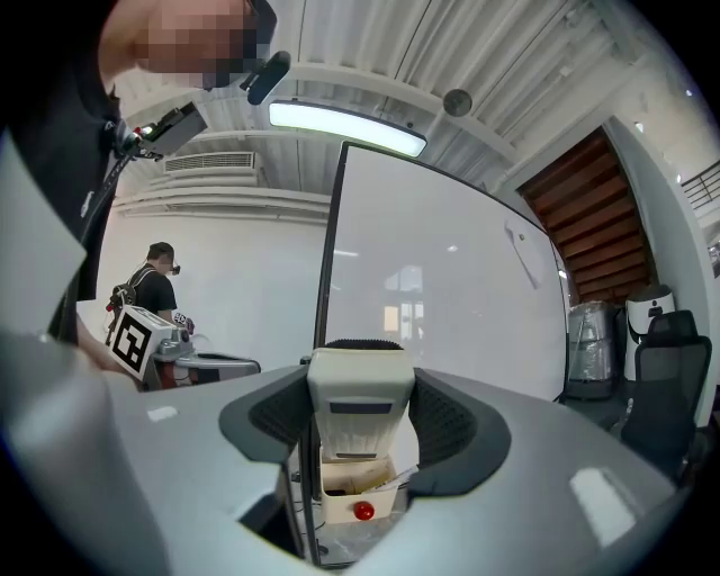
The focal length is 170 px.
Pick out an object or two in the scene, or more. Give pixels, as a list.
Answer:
- red round magnet (362, 512)

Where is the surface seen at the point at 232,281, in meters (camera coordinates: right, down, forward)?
(-1.616, -0.052, 1.820)

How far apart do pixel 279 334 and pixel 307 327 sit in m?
0.345

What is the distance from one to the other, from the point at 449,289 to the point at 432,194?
0.949 ft

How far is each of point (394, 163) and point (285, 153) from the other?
175.7cm

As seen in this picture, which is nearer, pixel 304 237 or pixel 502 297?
pixel 502 297

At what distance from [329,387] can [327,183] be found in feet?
7.733

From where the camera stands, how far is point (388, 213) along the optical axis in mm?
387

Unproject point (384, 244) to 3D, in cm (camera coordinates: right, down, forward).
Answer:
(4.9, -9.0, 36.3)

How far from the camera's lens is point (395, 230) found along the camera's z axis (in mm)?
380

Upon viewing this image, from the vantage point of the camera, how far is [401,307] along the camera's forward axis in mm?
339

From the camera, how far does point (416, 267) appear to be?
37.1 cm

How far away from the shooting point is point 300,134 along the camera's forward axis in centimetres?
110.5

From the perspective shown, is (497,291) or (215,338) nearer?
(497,291)

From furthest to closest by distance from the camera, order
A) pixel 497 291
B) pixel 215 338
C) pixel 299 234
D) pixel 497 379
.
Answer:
pixel 299 234
pixel 215 338
pixel 497 291
pixel 497 379

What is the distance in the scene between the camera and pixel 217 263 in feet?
5.912

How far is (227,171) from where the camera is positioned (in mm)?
1372

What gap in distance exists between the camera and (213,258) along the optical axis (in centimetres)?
179.5
